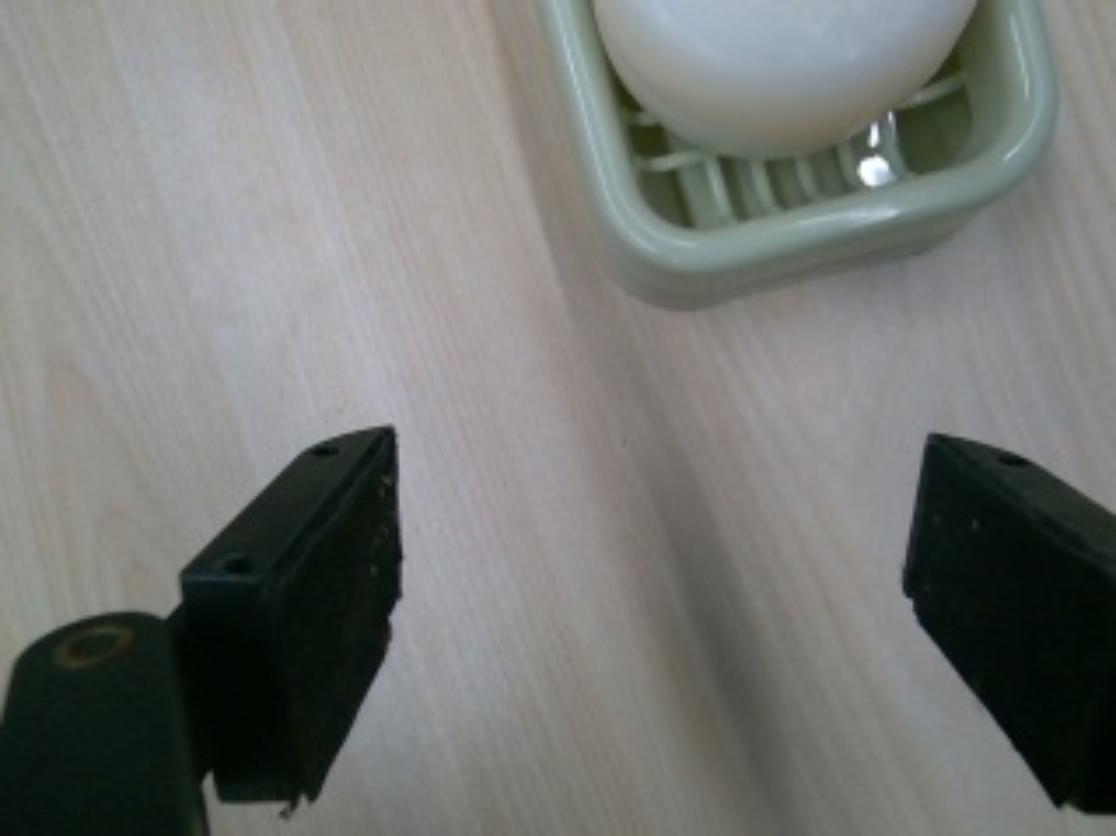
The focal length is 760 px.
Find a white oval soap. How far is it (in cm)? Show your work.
Position in the image: (764, 75)
Opposite edges: (624, 78), (928, 78)
Size in the image = 928 - 624 = 304 px
Real size ≈ 5.0 cm
Depth = focal length · real size / size in the image = 760 · 5.0 / 304 = 12.5 cm
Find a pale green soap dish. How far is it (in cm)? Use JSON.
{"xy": [834, 218], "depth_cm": 13.5}
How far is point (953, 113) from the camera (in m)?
0.146
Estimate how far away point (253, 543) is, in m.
0.070
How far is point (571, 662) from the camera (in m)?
0.170
